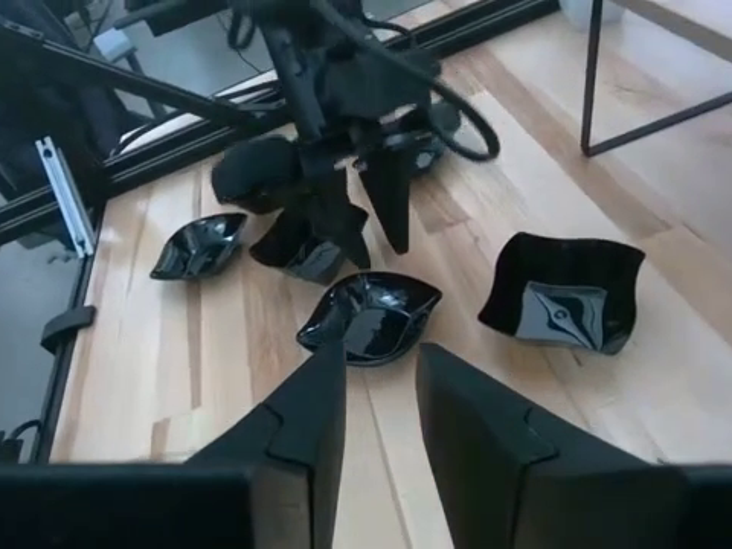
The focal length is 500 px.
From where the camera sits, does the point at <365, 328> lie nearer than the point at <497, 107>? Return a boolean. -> true
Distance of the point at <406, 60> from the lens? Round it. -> about 0.28 m
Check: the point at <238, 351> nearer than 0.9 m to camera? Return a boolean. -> true
